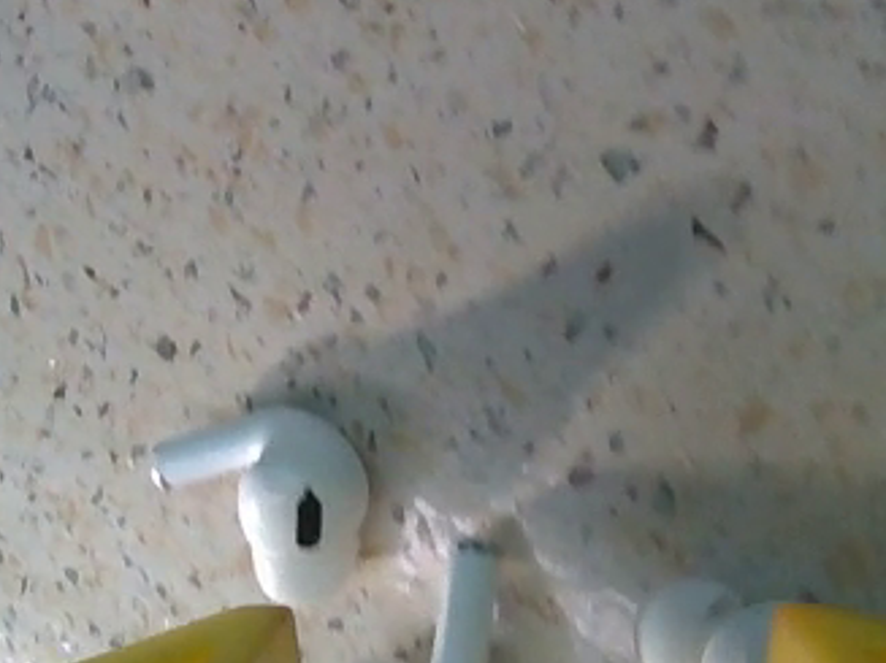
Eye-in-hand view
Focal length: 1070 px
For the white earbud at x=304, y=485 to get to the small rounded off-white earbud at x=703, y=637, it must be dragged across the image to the right.
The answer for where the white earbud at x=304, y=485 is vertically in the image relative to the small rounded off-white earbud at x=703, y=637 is up.
